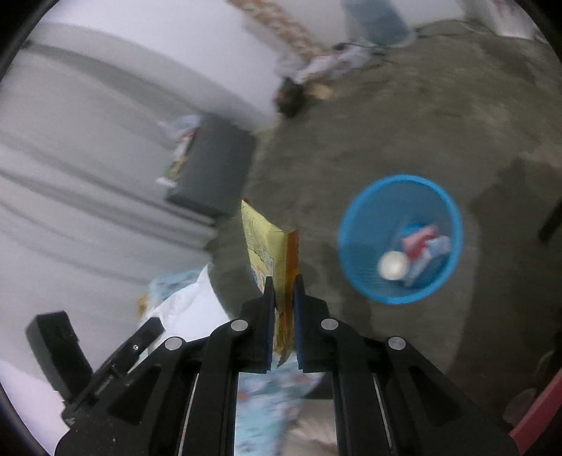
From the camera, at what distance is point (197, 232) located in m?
1.28

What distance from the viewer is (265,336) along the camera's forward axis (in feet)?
0.25

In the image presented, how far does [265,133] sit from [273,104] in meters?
0.22

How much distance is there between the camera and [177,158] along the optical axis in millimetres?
1010

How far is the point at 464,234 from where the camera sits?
0.40 meters

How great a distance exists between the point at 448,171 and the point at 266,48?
139.7 cm

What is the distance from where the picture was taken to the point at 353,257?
1.278 ft

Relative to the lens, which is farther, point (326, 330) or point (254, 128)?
point (254, 128)

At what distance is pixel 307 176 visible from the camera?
849 mm

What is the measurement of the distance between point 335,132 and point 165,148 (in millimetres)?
1080

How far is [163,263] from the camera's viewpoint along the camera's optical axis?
1.14m

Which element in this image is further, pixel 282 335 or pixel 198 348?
pixel 282 335

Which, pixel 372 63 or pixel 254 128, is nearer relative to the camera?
pixel 372 63

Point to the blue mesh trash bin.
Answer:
(355,218)

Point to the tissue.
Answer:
(189, 309)

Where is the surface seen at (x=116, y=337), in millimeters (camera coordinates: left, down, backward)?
(1051, 654, -896)

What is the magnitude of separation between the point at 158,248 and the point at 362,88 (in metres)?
1.35

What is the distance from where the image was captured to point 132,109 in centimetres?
96.3

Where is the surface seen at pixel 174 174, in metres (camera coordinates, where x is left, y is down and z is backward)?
(0.586, -0.292, -0.986)
